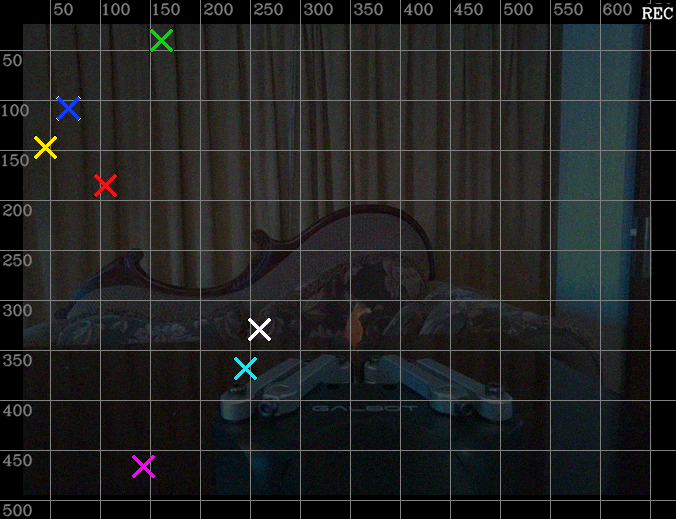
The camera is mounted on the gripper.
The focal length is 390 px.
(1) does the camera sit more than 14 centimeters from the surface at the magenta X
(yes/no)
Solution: Yes.
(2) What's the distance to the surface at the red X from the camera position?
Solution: Around 215 centimeters.
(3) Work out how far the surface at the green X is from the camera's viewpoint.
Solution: Around 212 centimeters.
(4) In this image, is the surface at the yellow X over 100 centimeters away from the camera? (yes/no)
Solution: Yes.
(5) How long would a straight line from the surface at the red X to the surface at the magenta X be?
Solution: Around 227 centimeters.
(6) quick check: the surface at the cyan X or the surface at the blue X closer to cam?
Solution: The surface at the cyan X.
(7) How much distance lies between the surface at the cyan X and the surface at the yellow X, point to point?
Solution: Around 234 centimeters.
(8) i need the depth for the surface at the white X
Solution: Around 147 centimeters.
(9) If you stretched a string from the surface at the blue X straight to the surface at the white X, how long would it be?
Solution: Around 173 centimeters.
